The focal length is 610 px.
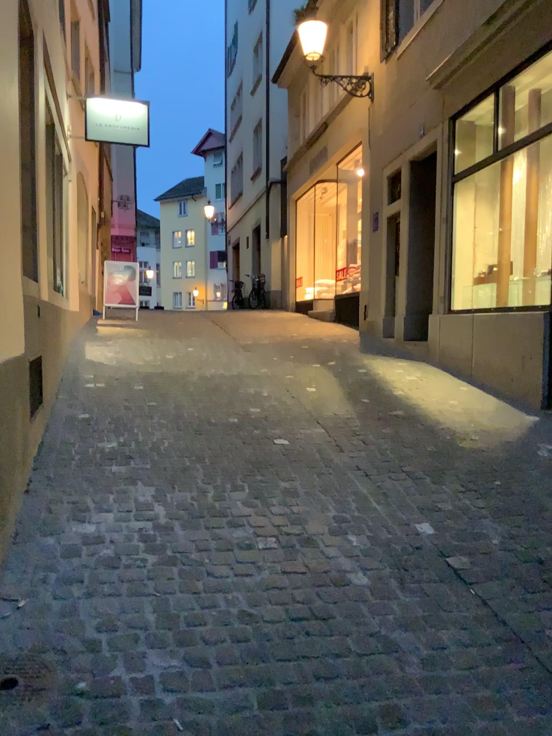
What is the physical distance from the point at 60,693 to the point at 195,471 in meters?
1.82

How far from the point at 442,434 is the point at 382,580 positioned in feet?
7.09

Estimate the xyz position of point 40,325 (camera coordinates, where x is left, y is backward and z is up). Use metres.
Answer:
(1.39, -3.61, 0.21)

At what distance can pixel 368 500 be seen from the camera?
3.30 metres

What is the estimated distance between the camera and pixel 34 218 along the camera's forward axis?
10.9 feet

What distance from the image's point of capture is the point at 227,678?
1857 millimetres

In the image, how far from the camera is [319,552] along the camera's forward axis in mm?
2695

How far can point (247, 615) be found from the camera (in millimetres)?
2189

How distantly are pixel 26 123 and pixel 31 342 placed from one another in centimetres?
121

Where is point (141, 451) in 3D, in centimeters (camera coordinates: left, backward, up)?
(85, -384, -58)

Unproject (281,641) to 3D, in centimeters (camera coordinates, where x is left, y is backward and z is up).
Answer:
(-2, -205, -95)

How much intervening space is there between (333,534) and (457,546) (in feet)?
1.88

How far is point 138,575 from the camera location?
2.41 metres

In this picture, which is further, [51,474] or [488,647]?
[51,474]

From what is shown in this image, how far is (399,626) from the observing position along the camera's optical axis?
7.18 feet

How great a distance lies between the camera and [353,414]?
4945 mm

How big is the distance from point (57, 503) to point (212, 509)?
30.3 inches

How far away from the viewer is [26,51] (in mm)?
2791

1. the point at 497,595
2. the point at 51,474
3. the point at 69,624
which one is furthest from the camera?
the point at 51,474

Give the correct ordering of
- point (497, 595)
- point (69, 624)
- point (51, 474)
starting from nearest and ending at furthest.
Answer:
point (69, 624)
point (497, 595)
point (51, 474)

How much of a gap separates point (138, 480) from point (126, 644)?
1443 mm

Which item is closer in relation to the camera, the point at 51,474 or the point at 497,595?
the point at 497,595
